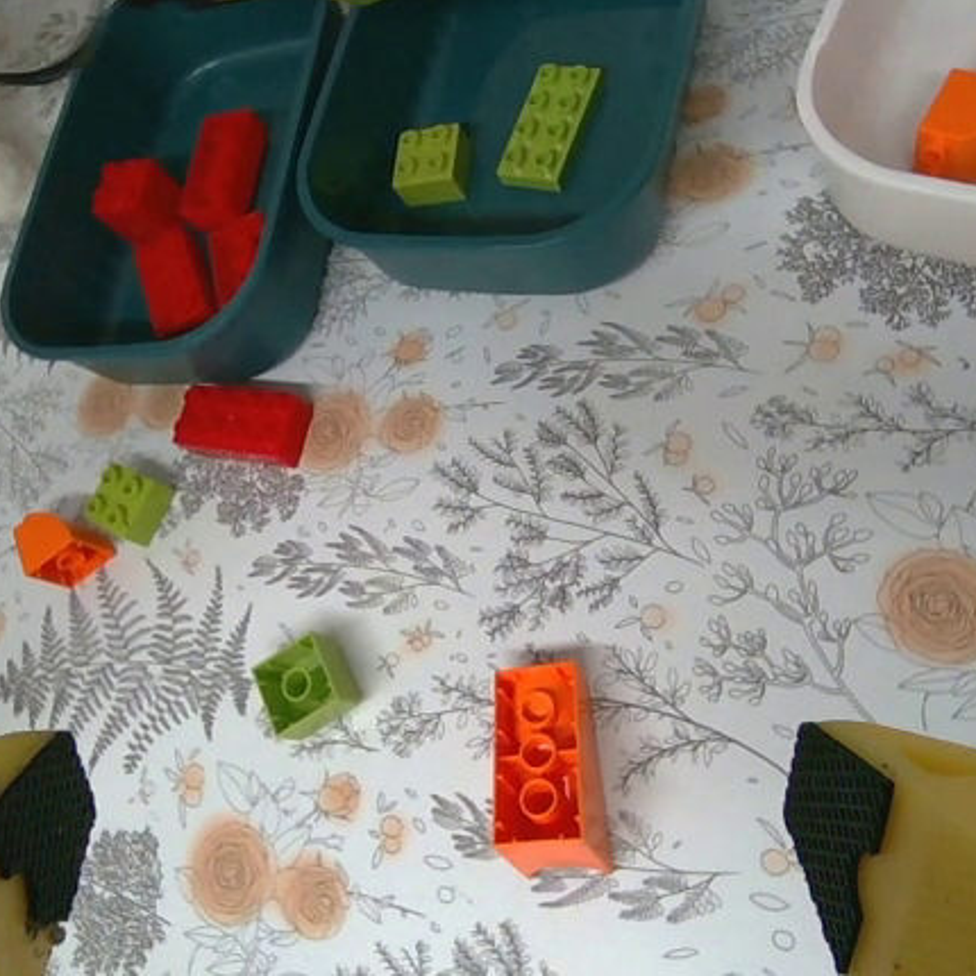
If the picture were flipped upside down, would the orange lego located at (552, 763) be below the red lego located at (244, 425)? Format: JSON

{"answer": "no"}

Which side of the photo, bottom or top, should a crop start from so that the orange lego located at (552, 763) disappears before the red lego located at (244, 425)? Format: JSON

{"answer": "bottom"}

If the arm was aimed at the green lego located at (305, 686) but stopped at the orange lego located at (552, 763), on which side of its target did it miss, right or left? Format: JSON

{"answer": "right"}

